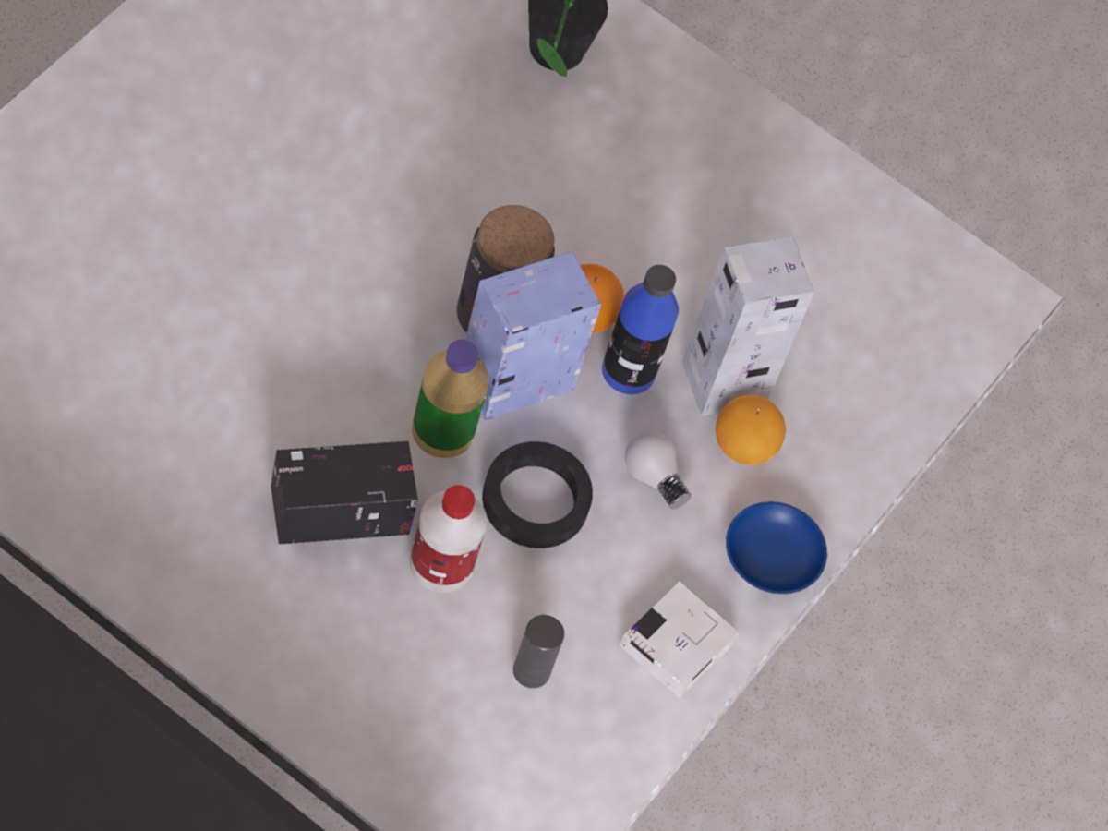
the point at (245, 415) → the box at (533, 331) length: 0.31 metres
the point at (245, 415) depth value: 3.04 metres
estimated depth of the bottle at (451, 401): 2.96 metres
the bottle at (451, 401) to the point at (579, 64) straight line: 0.52 metres
the point at (953, 130) camera depth: 4.49 metres
the point at (745, 369) ↔ the point at (356, 482) distance: 0.41 metres
closer: the box at (533, 331) or the point at (991, 734): The box at (533, 331)
